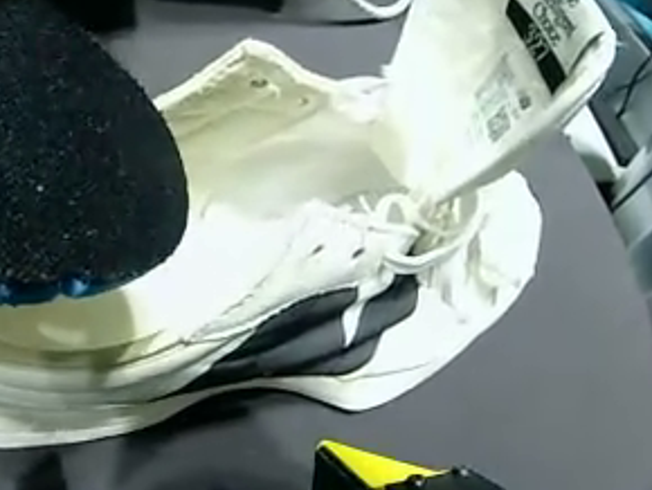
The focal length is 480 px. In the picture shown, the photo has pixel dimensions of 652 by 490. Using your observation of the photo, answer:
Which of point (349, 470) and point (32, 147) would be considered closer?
point (32, 147)

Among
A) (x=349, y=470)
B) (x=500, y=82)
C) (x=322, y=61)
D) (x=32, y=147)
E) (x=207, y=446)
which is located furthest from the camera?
(x=322, y=61)

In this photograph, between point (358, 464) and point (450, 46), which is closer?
point (358, 464)

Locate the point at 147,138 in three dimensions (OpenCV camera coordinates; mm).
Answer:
(-35, -22, 90)

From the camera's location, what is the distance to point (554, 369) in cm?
26.1

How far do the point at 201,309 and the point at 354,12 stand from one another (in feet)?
1.129

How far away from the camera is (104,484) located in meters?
0.155

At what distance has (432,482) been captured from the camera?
0.082 m

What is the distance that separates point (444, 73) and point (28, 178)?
12.6 cm

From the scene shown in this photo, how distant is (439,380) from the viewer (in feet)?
0.754

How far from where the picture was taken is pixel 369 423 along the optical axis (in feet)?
0.678

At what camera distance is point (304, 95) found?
0.461 ft

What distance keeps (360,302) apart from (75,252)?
0.108 meters

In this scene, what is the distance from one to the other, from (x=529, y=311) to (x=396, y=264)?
0.565 ft

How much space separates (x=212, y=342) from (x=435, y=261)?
73 millimetres

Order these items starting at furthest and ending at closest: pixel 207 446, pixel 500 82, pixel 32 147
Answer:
pixel 207 446 → pixel 500 82 → pixel 32 147

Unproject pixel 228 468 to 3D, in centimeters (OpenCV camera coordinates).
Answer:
(-3.5, 9.1, 17.6)

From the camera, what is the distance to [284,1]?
0.352 meters

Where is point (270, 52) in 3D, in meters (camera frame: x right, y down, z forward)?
(-0.012, -0.053, 0.124)

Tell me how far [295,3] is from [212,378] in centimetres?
32.2

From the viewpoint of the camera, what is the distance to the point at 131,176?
0.260 ft

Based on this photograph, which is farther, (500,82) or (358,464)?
(500,82)

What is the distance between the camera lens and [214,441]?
0.588 feet
